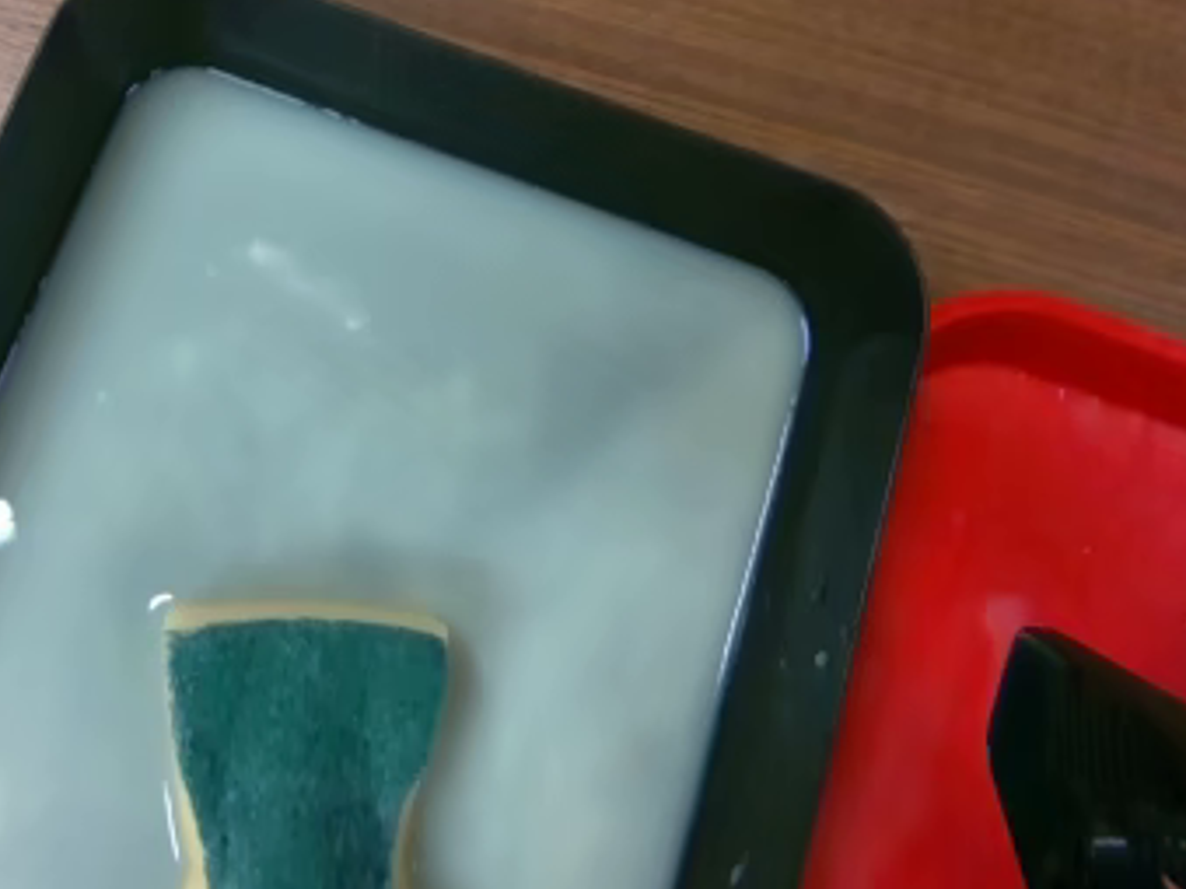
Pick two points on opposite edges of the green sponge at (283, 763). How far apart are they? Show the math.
Physical span ≈ 4.7 cm
Edges: (176, 763), (428, 763)
Apparent span = 428 - 176 = 252 px
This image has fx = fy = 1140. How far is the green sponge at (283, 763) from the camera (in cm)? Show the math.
Distance = focal length × physical span / apparent span = 1140 × 4.7 / 252 = 21.3 cm
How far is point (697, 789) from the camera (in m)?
0.239
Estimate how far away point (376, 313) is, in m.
0.259
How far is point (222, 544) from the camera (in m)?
0.244
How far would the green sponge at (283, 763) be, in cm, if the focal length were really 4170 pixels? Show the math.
Distance = focal length × physical span / apparent span = 4170 × 4.7 / 252 = 77.8 cm
